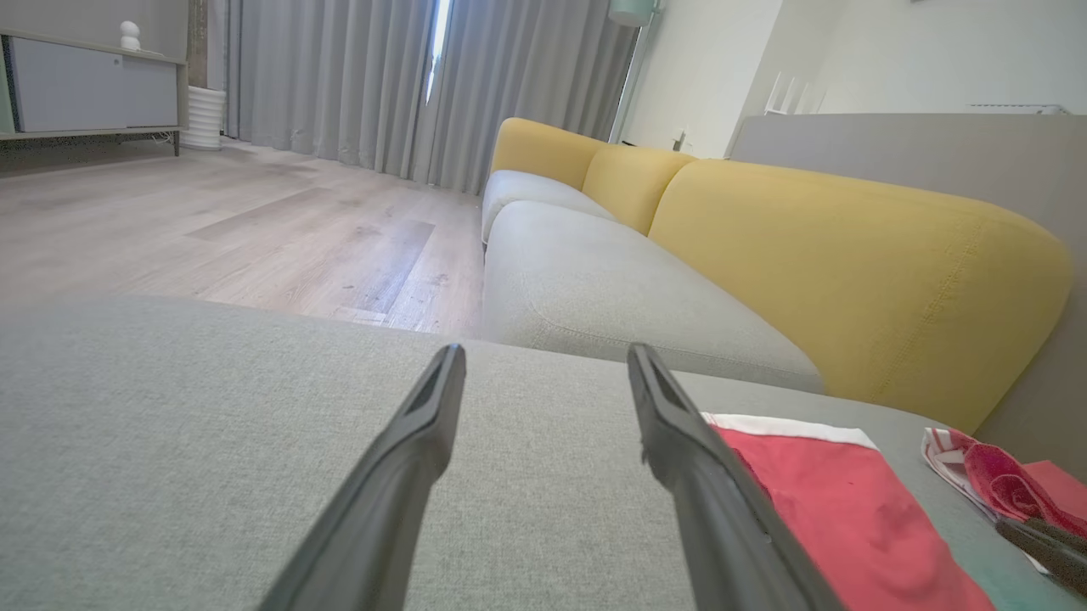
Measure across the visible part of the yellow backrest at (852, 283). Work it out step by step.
Actual size ≈ 40.6 cm
Opposite edges: (825, 383), (880, 183)
Apparent size = √((880 - 825)² + (383 - 183)²) = 207 px
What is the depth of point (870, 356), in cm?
69.7
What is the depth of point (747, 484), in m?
0.067
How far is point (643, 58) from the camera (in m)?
2.993
